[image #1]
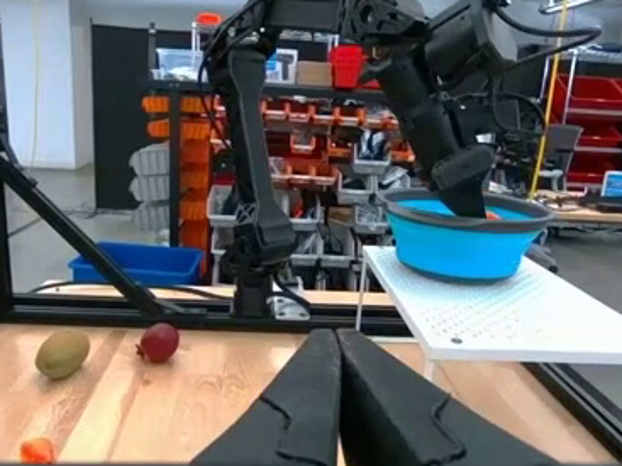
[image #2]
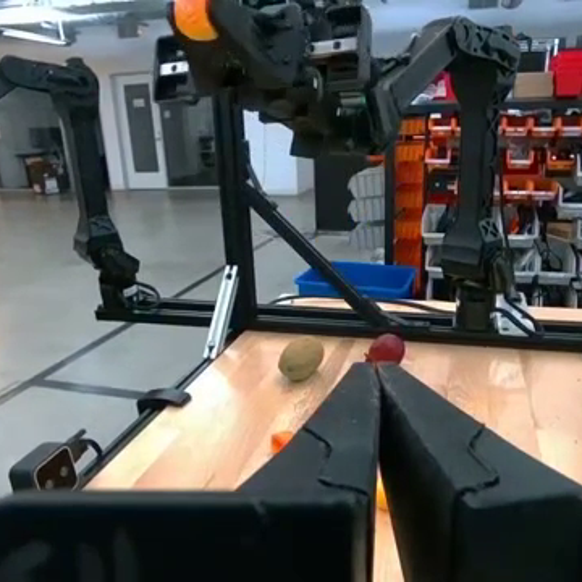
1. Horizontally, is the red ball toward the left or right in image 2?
Right
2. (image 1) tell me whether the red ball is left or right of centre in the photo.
Left
